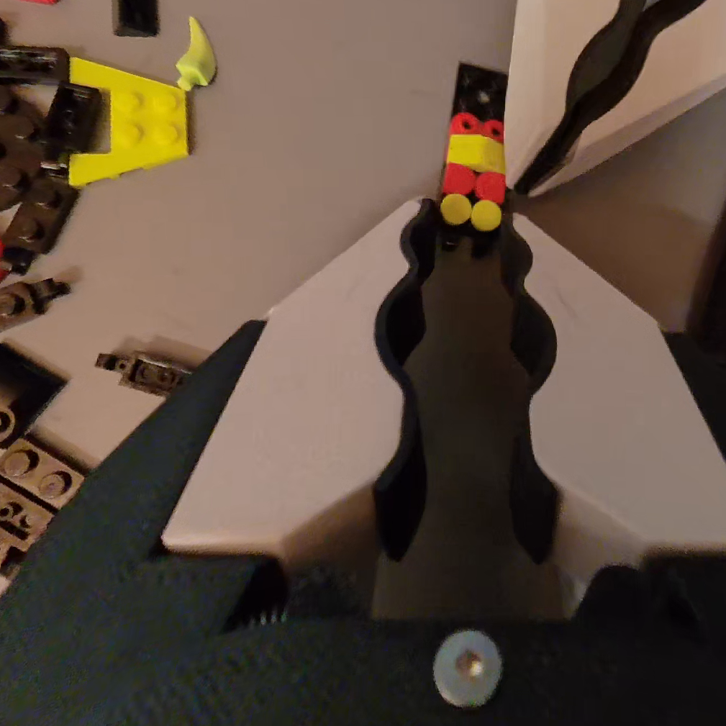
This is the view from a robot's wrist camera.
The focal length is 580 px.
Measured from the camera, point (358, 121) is 14.9 centimetres away.
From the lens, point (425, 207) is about 12.5 centimetres away.
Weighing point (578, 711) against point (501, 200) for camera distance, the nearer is point (578, 711).
